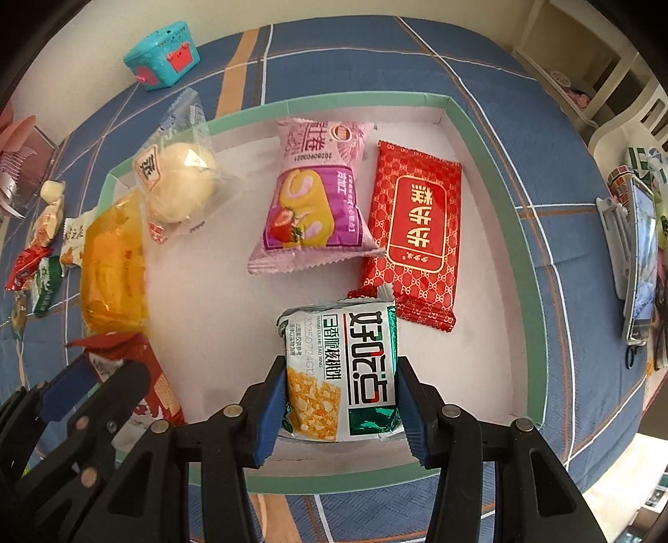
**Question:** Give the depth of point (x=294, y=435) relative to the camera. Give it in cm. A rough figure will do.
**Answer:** ~10 cm

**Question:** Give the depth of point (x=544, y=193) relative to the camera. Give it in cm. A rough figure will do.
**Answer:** ~15 cm

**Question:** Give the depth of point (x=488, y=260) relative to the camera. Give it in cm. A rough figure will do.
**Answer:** ~14 cm

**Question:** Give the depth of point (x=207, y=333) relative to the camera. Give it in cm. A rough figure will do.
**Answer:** ~14 cm

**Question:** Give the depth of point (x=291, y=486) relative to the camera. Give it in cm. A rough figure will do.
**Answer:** ~10 cm

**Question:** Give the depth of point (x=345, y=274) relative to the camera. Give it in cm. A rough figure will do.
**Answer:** ~14 cm

